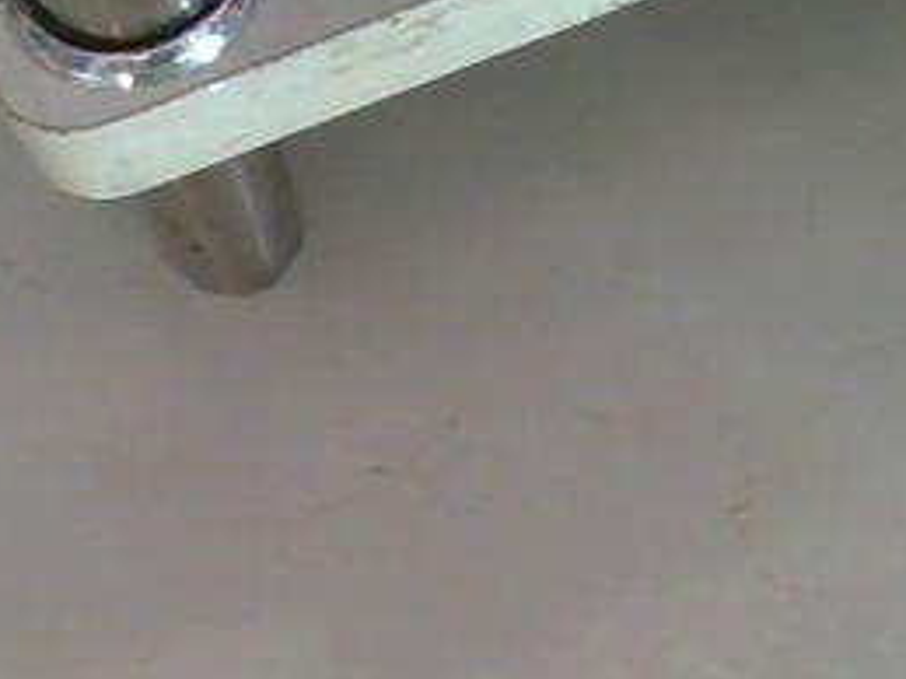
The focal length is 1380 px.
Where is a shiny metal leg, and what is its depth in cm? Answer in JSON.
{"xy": [232, 222], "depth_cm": 19.8}
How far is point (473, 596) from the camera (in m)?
0.20
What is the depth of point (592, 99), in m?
0.22
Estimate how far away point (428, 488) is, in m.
0.20
